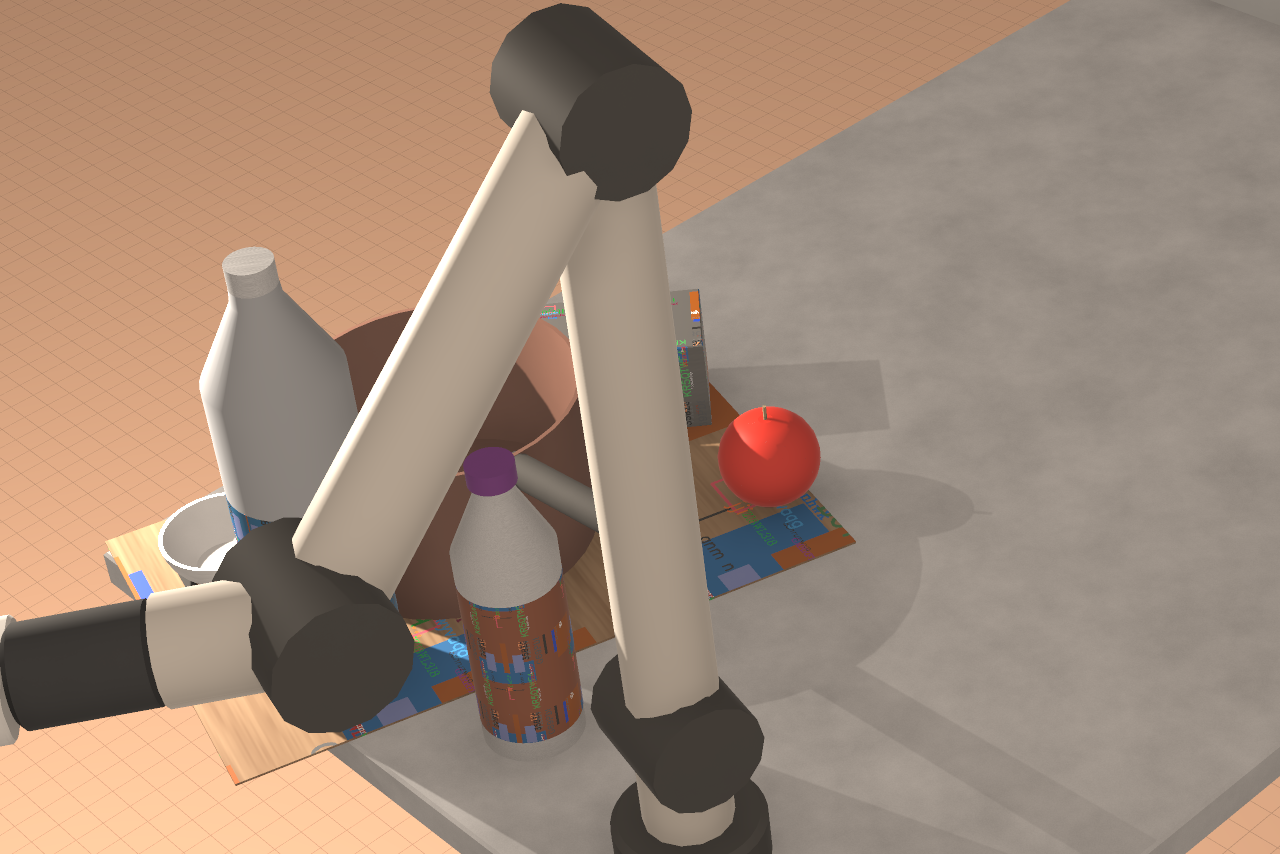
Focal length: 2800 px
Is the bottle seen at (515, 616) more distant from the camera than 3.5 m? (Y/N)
N.
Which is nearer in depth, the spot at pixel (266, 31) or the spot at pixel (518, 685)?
spot at pixel (518, 685)
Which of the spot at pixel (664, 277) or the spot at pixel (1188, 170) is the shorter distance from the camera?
spot at pixel (664, 277)
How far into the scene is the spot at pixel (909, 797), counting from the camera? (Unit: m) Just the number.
1.64
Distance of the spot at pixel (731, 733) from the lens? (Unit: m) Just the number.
1.53
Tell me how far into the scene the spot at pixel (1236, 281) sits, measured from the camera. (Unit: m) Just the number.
2.03
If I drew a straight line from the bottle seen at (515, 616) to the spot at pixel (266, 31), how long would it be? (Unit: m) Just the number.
2.70
